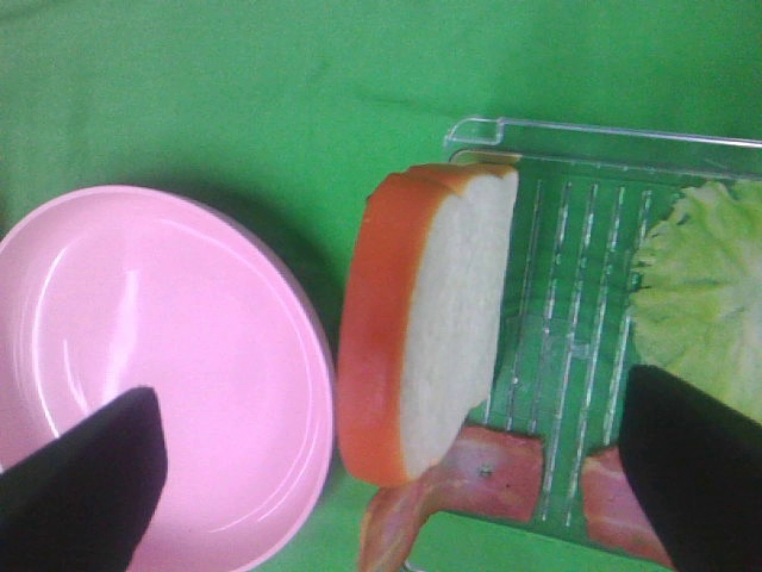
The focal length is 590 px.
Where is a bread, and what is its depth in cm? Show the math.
Pixel: (435, 315)
Edges: (399, 484), (441, 165)
Size in the image = √((441 - 399)² + (484 - 165)²) = 322 px
True size ≈ 9.3 cm
Depth = focal length · true size / size in the image = 590 · 9.3 / 322 = 17.0 cm
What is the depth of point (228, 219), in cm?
27.8
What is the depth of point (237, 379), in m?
0.31
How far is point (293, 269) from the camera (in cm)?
30.1
